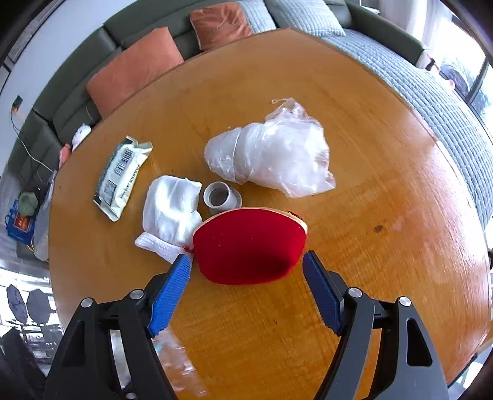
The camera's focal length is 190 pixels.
Q: If the barcode were pushed sideways toward the image's nearest edge, would it go right or left?
A: left
Q: Were the photo printed and hung upside down on a wall, which of the barcode or the red pouch would be seen nearer the ceiling?
A: the red pouch
Q: Which side of the white sock at 173,206, right or left in the image, would need padding to protect it from a sideways knock against the red pouch?
A: right
Q: Suppose someone pokes the barcode so it slides left in the picture; does it go toward the centre or away from the centre of the frame?
A: away from the centre
Q: Would shifting the red pouch a little to the right in the picture bring it closer to the white sock at 173,206 there?
A: no
